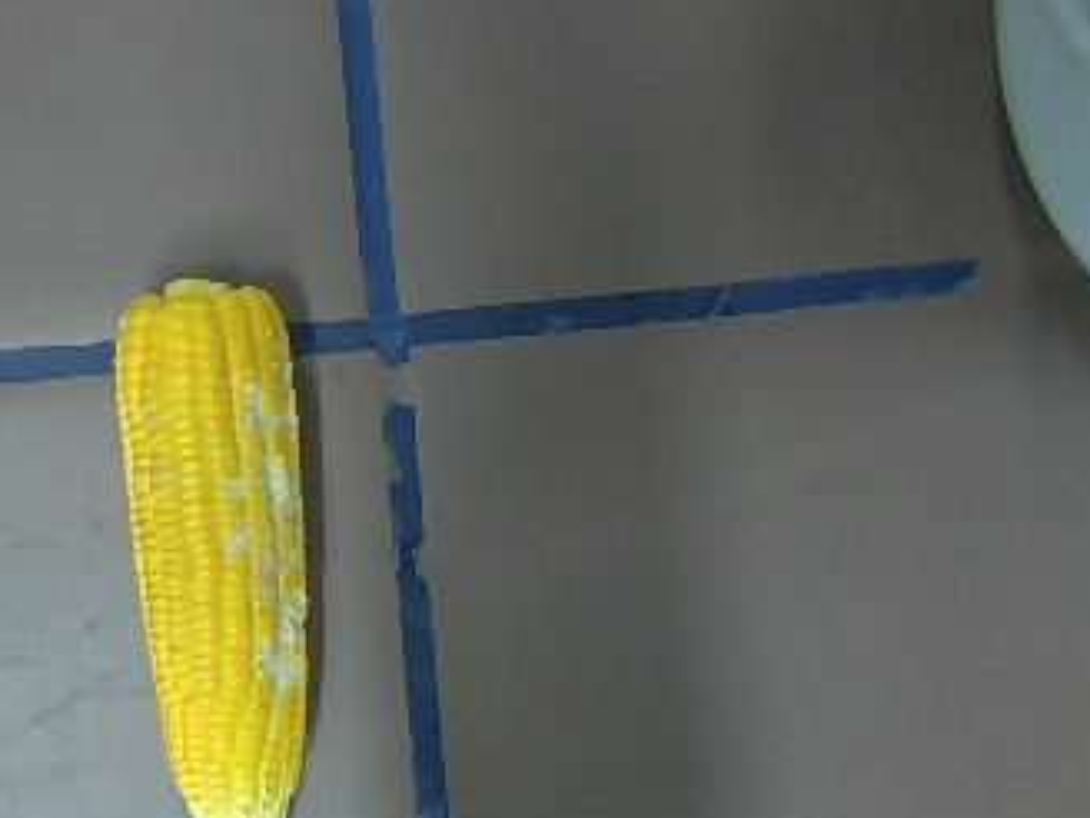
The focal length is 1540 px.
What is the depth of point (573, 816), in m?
0.503
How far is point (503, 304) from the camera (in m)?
0.482
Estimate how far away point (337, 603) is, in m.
0.492
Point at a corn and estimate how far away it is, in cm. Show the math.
Pixel: (204, 347)
Endpoints: (141, 596), (303, 579)
Size in pixels = √((303 − 141)² + (596 − 579)²) = 163 px
Actual size ≈ 4.8 cm
Distance = focal length × actual size / size in pixels = 1540 × 4.8 / 163 = 45.3 cm
